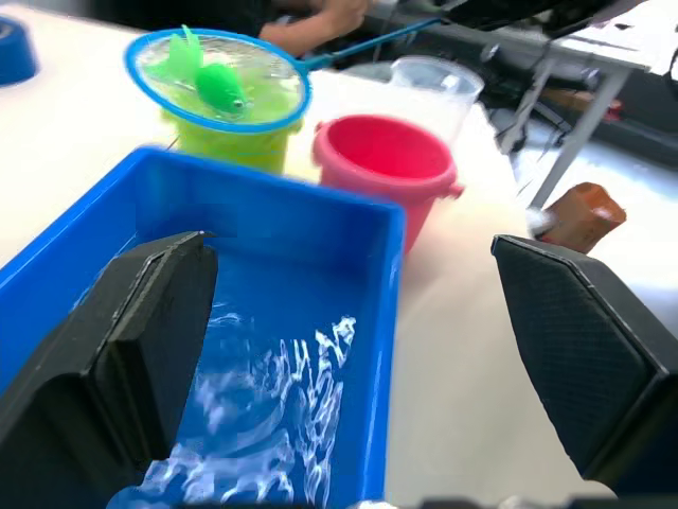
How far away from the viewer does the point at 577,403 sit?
6.9 cm

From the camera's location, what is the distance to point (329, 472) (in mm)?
189

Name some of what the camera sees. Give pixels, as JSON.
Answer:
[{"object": "clear cup", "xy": [438, 87]}]

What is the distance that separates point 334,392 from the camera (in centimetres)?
22.0

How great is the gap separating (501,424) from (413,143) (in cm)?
21.7

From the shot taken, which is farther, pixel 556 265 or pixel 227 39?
pixel 227 39

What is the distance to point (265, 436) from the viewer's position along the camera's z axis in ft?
0.646

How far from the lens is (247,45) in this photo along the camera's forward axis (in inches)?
10.79

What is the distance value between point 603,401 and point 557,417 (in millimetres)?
13

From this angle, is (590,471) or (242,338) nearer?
(590,471)

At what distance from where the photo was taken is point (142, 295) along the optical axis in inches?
2.49

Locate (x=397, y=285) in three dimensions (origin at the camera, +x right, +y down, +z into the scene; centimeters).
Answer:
(3.0, 1.6, 21.0)

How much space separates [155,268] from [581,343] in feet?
0.234

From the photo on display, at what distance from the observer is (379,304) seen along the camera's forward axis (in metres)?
0.196

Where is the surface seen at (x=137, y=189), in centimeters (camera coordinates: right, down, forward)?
(-13.0, -4.2, 26.8)

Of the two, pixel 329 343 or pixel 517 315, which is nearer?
pixel 517 315

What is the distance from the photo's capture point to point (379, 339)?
0.181 meters

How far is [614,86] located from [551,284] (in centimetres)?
122.9
